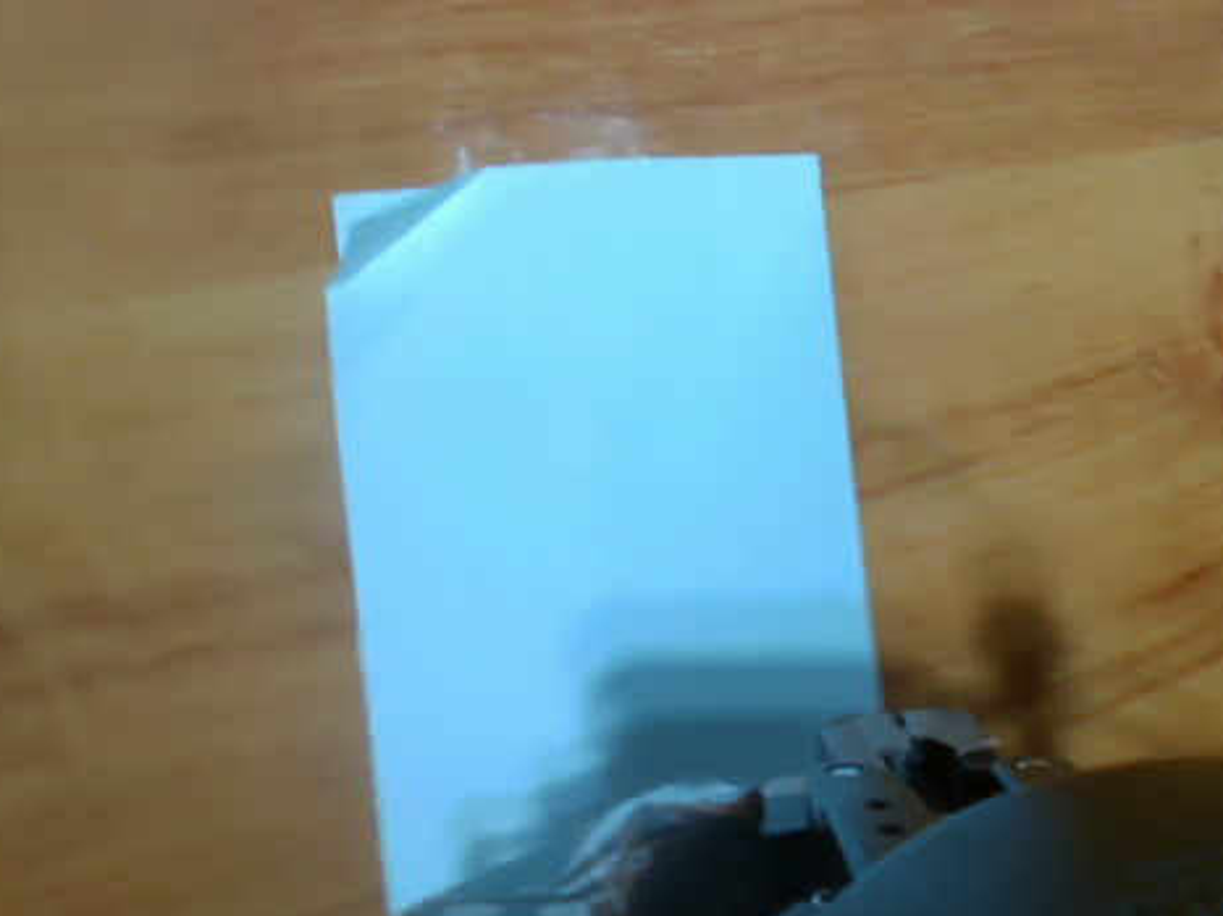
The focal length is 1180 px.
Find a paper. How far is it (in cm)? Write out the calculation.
Pixel: (597, 437)
Opposite edges: (353, 549), (851, 492)
Size in the image = sqrt((851 - 353)^2 + (549 - 492)^2) = 501 px
True size: about 15.1 cm
Depth = focal length * true size / size in the image = 1180 * 15.1 / 501 = 35.6 cm
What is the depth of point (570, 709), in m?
0.36
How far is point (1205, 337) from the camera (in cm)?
37.7
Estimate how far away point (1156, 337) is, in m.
0.38
